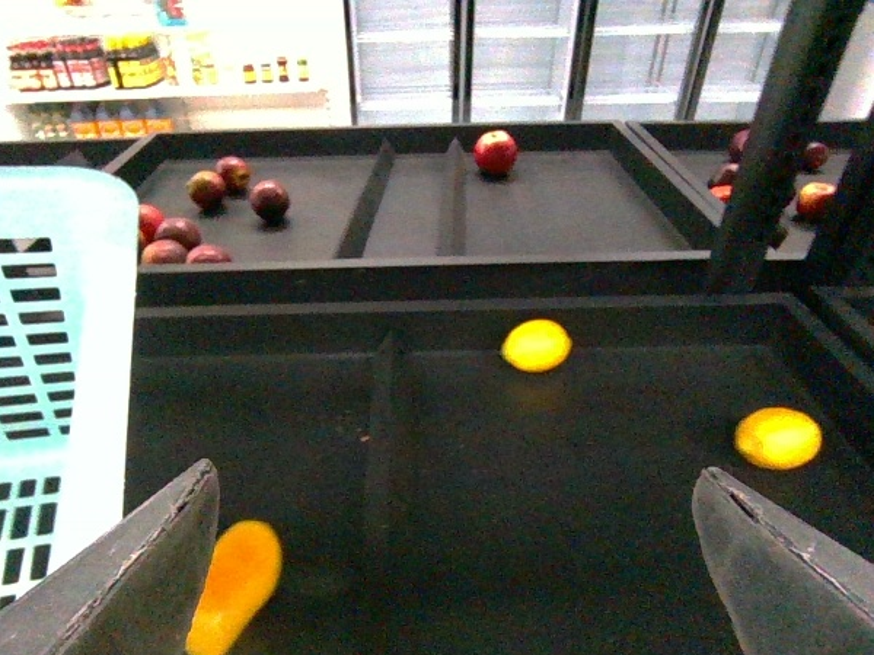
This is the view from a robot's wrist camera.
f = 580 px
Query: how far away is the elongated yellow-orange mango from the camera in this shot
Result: The elongated yellow-orange mango sits about 44.3 centimeters away.
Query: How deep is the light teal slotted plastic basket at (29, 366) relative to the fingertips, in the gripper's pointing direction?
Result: Roughly 21.9 centimeters ahead of the tips.
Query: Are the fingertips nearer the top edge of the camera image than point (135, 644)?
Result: Yes.
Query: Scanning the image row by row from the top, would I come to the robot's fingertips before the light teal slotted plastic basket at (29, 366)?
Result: No.
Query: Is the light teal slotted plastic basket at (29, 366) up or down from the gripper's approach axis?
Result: Shift down.
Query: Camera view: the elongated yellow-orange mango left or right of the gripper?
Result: Left for the elongated yellow-orange mango.
